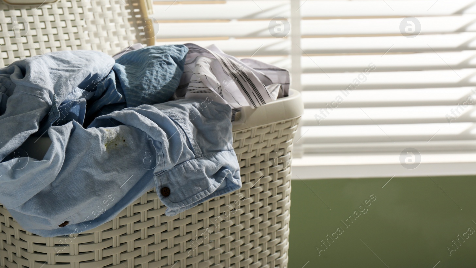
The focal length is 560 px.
How far apart, point to point, are the white striped cloth at (228, 78) and the shirt cuff at (198, 180)? 6.3 in.
Estimate, in the real 3D scene, the distance from the point at (65, 169) to the point at (245, 211). 11.5 in.
Is the point at (9, 121) further back in the scene than the white striped cloth? (Y/N) N.
Is the camera more than 10 in away from the shirt cuff? (Y/N) Y.
Find the depth of the point at (245, 211). 31.2 in.
Determine whether the point at (281, 75) or the point at (65, 169) is closer to the camera. The point at (65, 169).
